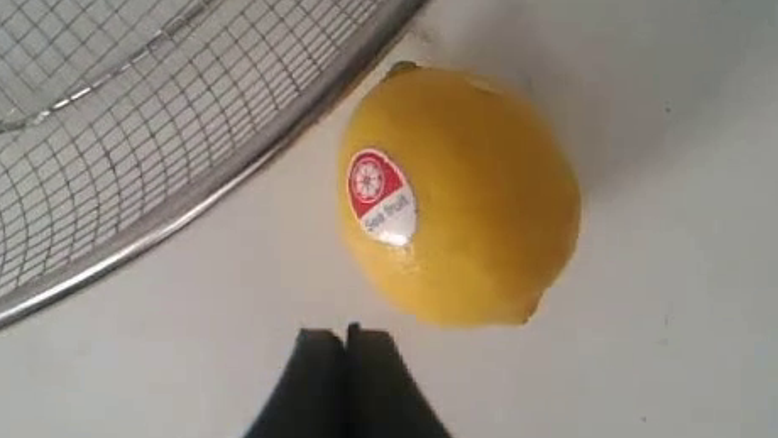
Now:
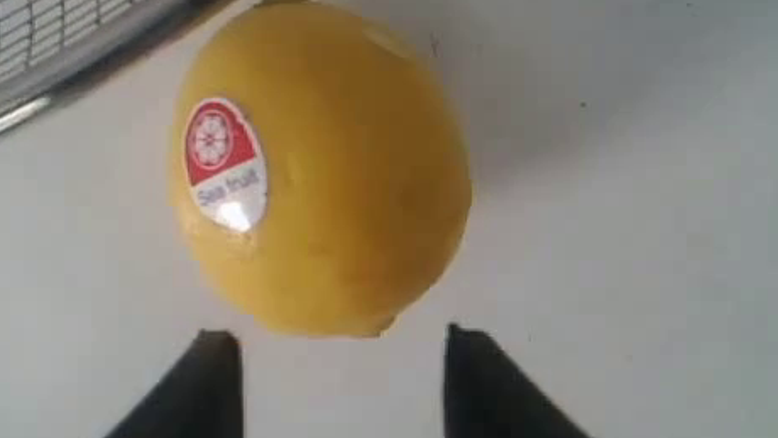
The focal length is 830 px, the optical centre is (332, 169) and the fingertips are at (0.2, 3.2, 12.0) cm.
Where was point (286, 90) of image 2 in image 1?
[418, 132]
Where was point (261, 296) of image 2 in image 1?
[421, 294]
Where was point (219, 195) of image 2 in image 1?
[380, 220]
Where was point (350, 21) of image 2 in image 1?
[457, 76]
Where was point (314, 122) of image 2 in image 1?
[442, 151]
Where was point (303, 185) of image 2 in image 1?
[442, 200]
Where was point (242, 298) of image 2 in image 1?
[409, 300]
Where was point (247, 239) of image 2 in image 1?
[406, 250]
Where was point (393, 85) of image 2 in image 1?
[498, 115]
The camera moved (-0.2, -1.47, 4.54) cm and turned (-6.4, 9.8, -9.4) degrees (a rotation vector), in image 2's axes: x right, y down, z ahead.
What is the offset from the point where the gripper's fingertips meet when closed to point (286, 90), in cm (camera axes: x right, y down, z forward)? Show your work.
Same point in image 1: (418, 132)
Lens distortion: small
With the camera's turn undone = (418, 132) rotated by (6.4, -9.8, 9.4) degrees = (289, 42)
Shift in y = 42 - 90 = -48 px
Pixels from centre = 42 - 169 = -127 px
Depth = (focal length * move down - pixels from centre * move ahead) / shift = (830 * (-1.47) - (-127) * 4.54) / (-48) = (-1220.1 - (-576.58)) / (-48) = -643.52 / (-48) = 13.4 cm
Right of the camera = (x - centre x) * depth / focal length = (286 - 332) * 13.4 / 830 = -0.7 cm
Down from the camera = (y - centre y) * depth / focal length = (90 - 169) * 13.4 / 830 = -1.3 cm
From the fingertips = (right, down, depth) - fingertips = (-0.7, -1.3, 13.4) - (0.2, 3.2, 12.0) = (-0.9, -4.5, 1.4) cm
Would the fingertips close on that exact spot? no
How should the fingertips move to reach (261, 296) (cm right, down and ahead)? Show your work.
Same point in image 1: (421, 294)
Lens distortion: small
With the camera's turn undone = (421, 294) rotated by (6.4, -9.8, 9.4) degrees = (265, 201)
Shift in y = 201 - 296 = -95 px
Pixels from centre = 201 - 169 = 32 px
Depth = (focal length * move down - pixels from centre * move ahead) / shift = (830 * (-1.47) - 32 * 4.54) / (-95) = (-1220.1 - 145.28) / (-95) = -1365.38 / (-95) = 14.4 cm
Right of the camera = (x - centre x) * depth / focal length = (261 - 332) * 14.4 / 830 = -1.2 cm
Down from the camera = (y - centre y) * depth / focal length = (296 - 169) * 14.4 / 830 = 2.2 cm
From the fingertips = (right, down, depth) - fingertips = (-1.2, 2.2, 14.4) - (0.2, 3.2, 12.0) = (-1.4, -1.0, 2.4) cm
Would the fingertips close on that exact spot? no
